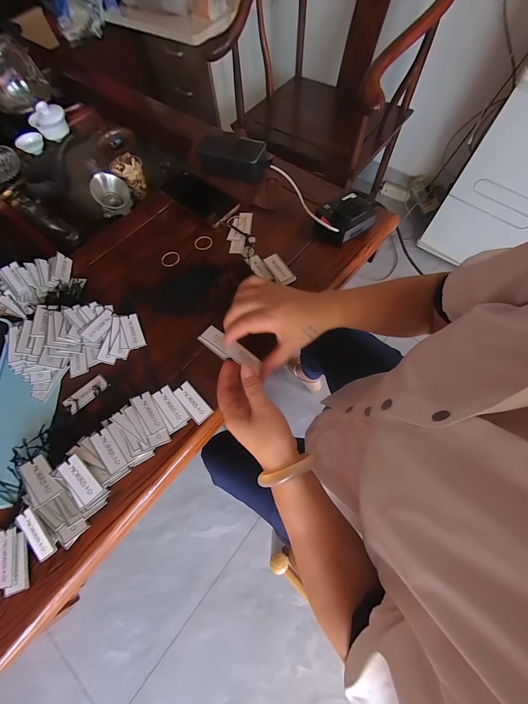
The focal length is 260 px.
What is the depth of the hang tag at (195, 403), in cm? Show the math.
Opposite edges: (178, 387), (206, 419)
Real size ≈ 5.8 cm
Size in pixels = √((206 − 178)² + (419 − 387)²) = 43 px
Depth = focal length × real size ÷ size in pixels = 260 × 5.8 ÷ 43 = 35.1 cm
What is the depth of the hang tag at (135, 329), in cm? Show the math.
Opposite edges: (126, 316), (137, 349)
Real size ≈ 5.3 cm
Size in pixels = √((137 − 126)² + (349 − 316)²) = 35 px
Depth = focal length × real size ÷ size in pixels = 260 × 5.3 ÷ 35 = 39.4 cm
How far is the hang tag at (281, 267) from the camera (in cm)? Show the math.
Opposite edges: (267, 256), (290, 284)
Real size ≈ 5.7 cm
Size in pixels = √((290 − 267)² + (284 − 256)²) = 36 px
Depth = focal length × real size ÷ size in pixels = 260 × 5.7 ÷ 36 = 41.2 cm
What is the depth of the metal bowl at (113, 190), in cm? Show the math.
Opposite edges: (89, 192), (131, 192)
Real size ≈ 8.4 cm
Size in pixels = 131 − 89 = 42 px
Depth = focal length × real size ÷ size in pixels = 260 × 8.4 ÷ 42 = 52.0 cm
